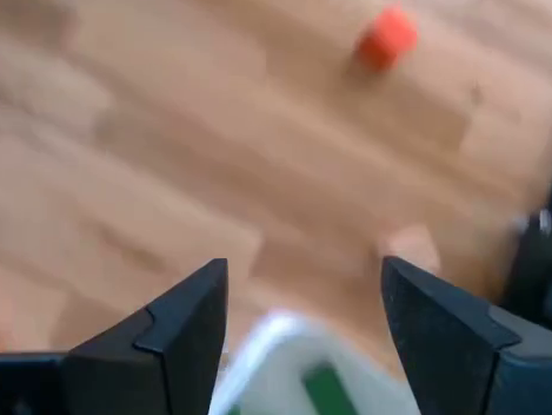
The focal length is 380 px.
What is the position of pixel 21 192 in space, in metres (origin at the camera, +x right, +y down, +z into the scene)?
(-0.178, -0.010, 0.264)

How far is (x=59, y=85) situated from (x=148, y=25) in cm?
8.0

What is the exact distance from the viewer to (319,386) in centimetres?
28.2

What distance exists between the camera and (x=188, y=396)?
7.2 cm

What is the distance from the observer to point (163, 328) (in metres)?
0.07

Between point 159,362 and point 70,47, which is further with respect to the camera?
point 70,47

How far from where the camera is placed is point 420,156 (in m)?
0.31

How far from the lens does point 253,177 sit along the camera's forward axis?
11.42 inches

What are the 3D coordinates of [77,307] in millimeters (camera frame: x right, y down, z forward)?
(-139, 69, 263)

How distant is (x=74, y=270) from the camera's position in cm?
26.5

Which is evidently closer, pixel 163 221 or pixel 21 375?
pixel 21 375

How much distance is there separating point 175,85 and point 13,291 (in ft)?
0.61

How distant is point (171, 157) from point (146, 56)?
7.9 cm

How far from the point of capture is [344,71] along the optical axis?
0.31 m

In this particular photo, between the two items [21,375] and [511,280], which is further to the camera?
[511,280]

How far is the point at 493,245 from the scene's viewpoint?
1.037ft

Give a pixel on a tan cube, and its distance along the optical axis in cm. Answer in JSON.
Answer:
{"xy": [411, 244], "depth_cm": 27.3}

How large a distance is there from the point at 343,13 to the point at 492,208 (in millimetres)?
204
